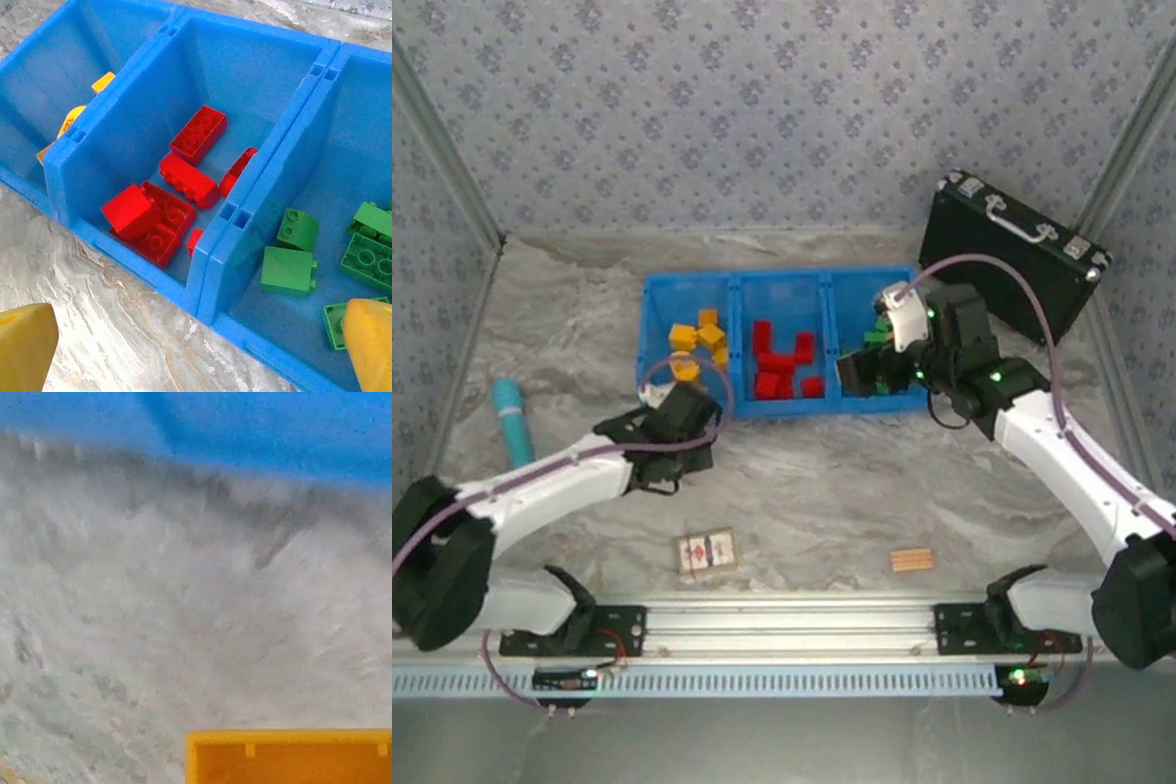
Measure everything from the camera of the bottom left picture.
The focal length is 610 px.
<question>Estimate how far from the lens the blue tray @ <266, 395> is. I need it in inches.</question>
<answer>3.6 in.</answer>
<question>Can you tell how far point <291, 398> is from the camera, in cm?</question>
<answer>9.0 cm.</answer>
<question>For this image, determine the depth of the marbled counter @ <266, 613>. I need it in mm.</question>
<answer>140 mm.</answer>
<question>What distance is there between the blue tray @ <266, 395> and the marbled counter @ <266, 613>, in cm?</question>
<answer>6.0 cm.</answer>
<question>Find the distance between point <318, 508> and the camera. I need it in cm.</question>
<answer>14.1 cm.</answer>
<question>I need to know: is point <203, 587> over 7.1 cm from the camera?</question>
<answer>Yes.</answer>
